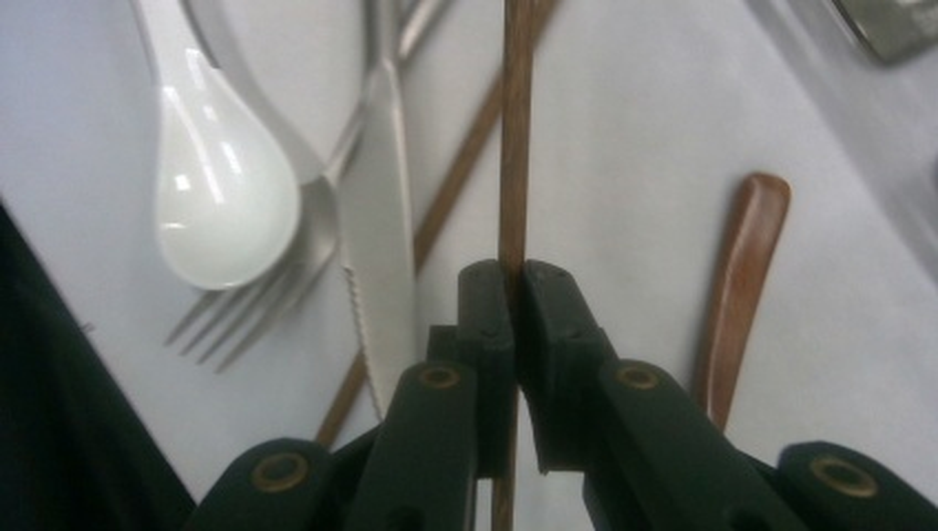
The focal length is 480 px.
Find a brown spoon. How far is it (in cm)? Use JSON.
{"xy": [757, 217], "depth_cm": 15.1}
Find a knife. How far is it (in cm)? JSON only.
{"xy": [377, 228], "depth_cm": 13.9}
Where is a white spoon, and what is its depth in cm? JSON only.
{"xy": [226, 180], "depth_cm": 14.1}
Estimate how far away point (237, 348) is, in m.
0.152
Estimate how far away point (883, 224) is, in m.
0.159
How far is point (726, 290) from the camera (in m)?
0.151
